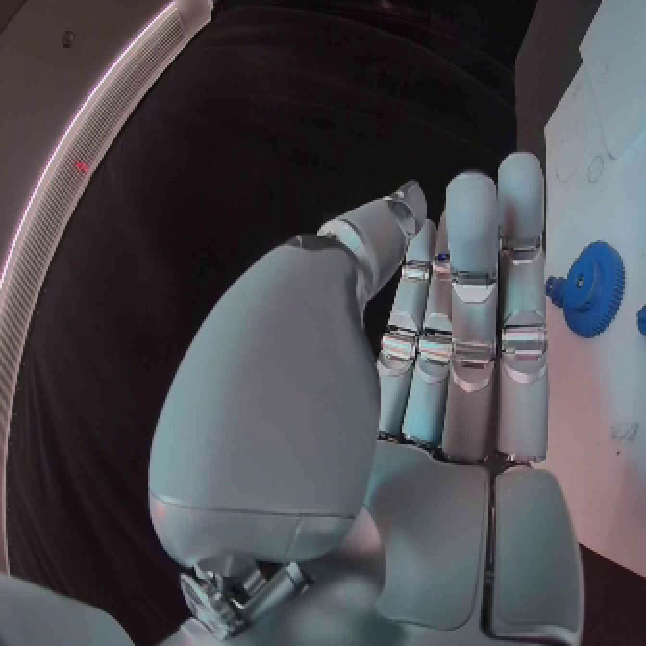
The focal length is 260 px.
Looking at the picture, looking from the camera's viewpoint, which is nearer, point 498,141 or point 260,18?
point 498,141

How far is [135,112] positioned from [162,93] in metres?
0.163

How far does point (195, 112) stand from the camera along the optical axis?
0.850 metres

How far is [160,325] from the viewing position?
744 millimetres

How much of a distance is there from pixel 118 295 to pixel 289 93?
83.5 cm

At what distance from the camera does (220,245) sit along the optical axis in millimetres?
760

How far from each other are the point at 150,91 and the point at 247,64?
0.538 meters

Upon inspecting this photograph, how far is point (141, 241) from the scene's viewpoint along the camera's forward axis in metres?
0.792

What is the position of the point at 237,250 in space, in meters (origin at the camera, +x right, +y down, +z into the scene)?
(-0.256, -0.167, 0.752)

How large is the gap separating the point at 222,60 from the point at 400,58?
76.4cm

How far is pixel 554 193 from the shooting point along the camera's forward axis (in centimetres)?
21.6

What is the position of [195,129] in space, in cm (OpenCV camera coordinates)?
(-50.6, -57.2, 83.6)

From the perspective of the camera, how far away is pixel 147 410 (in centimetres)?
71.2

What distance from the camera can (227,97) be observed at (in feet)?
2.745

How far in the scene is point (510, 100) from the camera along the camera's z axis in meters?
0.685

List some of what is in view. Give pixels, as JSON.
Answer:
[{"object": "gear", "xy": [593, 289]}]
